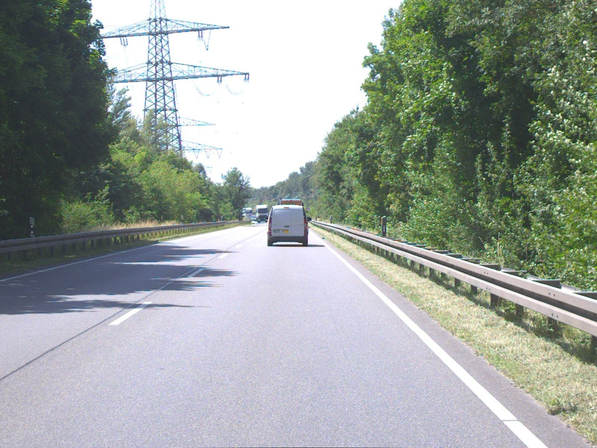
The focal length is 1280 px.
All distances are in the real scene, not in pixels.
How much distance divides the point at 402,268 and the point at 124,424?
21593 millimetres

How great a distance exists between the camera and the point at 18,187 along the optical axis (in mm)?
47552

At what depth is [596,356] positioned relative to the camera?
11.7 m

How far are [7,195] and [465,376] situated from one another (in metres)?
32.2

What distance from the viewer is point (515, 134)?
34343 millimetres

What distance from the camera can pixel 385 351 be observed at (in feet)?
44.9

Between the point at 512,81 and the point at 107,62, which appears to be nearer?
the point at 512,81

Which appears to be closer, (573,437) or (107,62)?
(573,437)

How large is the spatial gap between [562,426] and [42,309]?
11.6 meters

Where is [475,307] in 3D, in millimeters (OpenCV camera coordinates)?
(2538, 1192, 18393)

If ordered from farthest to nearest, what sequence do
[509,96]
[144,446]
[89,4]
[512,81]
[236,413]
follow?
[89,4] → [509,96] → [512,81] → [236,413] → [144,446]

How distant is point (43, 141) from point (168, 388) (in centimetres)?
3571

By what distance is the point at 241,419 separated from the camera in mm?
9222

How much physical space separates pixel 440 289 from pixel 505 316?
6.56m

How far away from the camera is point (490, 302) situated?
18163 millimetres

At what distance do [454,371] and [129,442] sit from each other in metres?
4.47

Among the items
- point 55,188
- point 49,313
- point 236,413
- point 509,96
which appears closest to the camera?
point 236,413

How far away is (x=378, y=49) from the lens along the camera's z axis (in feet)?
192

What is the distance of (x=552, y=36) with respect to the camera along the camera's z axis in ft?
83.4

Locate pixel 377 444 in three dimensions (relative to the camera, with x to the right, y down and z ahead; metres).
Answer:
(0.51, 1.42, 8.34)

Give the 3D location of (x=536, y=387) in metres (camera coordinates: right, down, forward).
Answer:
(2.00, 1.36, 10.75)

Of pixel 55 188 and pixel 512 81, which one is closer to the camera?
pixel 512 81

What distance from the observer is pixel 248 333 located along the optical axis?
50.9 ft
